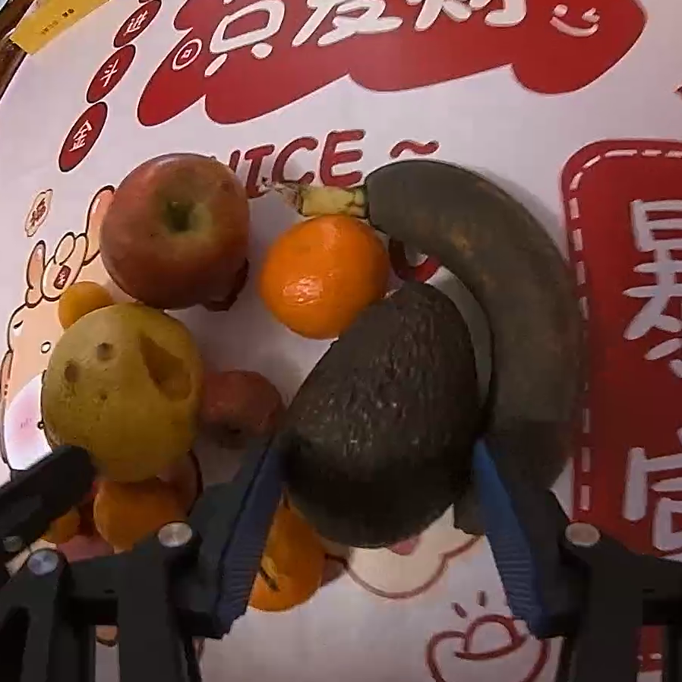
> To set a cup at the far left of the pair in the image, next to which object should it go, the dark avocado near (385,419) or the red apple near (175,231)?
The red apple.
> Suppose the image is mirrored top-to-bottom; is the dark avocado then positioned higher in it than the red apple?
Yes.
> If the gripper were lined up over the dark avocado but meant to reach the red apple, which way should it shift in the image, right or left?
Left.
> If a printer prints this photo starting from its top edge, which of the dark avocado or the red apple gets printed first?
The red apple.
